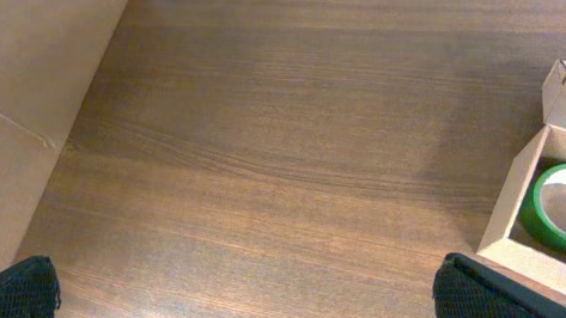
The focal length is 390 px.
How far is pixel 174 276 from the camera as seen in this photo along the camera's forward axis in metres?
0.54

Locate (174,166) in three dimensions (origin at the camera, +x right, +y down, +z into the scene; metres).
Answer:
(-0.172, 0.012, 0.603)

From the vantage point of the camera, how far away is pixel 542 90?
1.677 feet

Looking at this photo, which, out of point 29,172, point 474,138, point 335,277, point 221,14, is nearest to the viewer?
point 335,277

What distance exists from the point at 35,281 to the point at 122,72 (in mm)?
690

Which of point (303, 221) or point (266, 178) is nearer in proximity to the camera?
point (303, 221)

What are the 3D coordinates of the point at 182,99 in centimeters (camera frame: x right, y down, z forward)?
(-17.2, -10.1, 64.9)

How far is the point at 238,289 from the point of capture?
513mm

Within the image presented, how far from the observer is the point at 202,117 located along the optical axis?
627 millimetres

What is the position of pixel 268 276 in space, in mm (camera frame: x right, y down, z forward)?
(-20, 152, 513)

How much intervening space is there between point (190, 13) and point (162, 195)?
362 mm

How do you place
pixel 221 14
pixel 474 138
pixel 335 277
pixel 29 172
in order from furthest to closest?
pixel 221 14 > pixel 29 172 > pixel 474 138 > pixel 335 277

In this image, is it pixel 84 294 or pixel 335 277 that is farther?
pixel 84 294

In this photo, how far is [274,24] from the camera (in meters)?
0.67

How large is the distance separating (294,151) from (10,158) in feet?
1.44

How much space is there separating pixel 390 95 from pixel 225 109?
10.04 inches

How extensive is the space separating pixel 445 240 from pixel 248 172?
0.895 ft

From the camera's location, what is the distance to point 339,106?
0.58 m

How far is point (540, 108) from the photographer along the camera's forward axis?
527 mm

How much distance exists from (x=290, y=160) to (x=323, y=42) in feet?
0.70

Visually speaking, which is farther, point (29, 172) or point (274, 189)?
point (29, 172)

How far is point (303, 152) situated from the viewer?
0.57 m

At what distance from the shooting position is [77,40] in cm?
66.0
